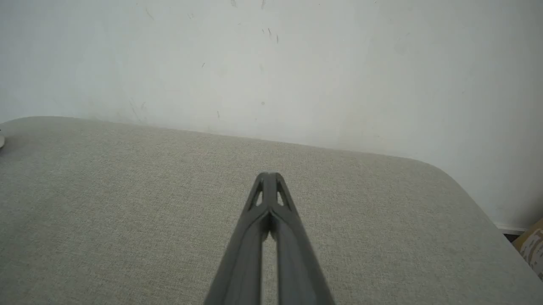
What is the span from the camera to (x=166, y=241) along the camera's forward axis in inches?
9.36

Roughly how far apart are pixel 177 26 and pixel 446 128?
70.3cm

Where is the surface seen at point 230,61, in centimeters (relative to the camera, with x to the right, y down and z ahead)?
(-9.5, -21.6, 50.2)

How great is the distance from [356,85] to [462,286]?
41.5 cm

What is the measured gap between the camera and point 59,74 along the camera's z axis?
1.932 feet

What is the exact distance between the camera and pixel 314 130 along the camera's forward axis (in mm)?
580

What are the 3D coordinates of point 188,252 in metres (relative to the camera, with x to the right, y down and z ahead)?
(-0.090, 0.113, 0.230)

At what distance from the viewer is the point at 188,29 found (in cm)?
47.0

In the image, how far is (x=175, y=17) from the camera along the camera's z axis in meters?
0.459

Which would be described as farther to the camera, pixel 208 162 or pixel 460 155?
pixel 460 155

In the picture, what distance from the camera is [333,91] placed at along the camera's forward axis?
0.512m

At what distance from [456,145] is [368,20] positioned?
0.409 m

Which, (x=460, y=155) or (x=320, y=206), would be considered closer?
(x=320, y=206)

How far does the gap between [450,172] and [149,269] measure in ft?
2.466

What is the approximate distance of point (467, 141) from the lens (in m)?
0.532

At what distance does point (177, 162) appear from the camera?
36.4 cm

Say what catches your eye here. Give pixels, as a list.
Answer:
- white skirting strip (511,229)

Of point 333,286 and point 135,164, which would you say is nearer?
point 333,286
